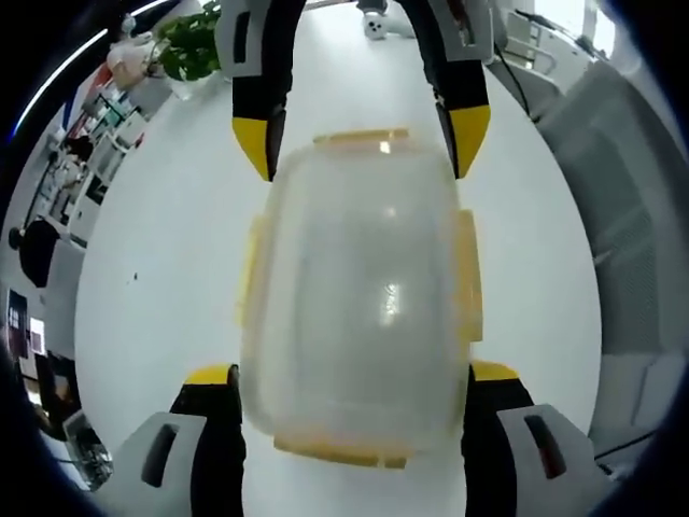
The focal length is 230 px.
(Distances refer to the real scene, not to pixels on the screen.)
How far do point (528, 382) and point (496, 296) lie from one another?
0.264ft

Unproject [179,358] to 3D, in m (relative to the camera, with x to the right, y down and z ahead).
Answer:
(-0.188, 0.108, 0.182)

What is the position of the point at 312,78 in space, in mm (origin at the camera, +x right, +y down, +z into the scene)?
(-65, -317, 303)

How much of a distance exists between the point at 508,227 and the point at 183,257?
0.345 meters

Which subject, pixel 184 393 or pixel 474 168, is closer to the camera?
pixel 184 393

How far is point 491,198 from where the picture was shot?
0.176m

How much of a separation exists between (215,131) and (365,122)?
0.886 feet

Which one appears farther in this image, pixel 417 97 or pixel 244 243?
pixel 417 97

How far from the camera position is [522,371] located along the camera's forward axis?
0.126 m

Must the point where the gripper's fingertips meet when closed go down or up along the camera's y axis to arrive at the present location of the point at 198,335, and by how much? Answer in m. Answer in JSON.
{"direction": "down", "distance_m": 0.026}

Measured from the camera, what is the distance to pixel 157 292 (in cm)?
21.7

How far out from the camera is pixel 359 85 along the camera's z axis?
0.268 m

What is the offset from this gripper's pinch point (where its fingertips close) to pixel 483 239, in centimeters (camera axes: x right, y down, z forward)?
(11.4, -6.7, 4.2)

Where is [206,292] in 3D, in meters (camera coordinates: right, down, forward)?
(-0.147, 0.033, 0.200)

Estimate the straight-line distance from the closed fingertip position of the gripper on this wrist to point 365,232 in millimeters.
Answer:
90

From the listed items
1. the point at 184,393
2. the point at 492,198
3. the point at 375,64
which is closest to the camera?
the point at 184,393

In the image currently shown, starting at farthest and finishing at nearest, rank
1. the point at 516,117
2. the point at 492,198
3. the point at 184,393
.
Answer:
the point at 516,117, the point at 492,198, the point at 184,393

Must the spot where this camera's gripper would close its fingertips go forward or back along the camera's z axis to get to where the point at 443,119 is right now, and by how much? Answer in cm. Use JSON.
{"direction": "back", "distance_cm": 3.5}

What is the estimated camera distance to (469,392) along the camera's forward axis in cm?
7.1

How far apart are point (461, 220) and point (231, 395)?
0.194 metres

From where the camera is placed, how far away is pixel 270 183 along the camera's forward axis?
0.227m

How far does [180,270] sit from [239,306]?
11.0cm

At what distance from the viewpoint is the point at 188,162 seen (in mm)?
293

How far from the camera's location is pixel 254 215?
0.711 ft

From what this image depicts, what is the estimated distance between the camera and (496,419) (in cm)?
5.0

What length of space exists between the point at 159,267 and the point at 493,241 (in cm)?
38.2
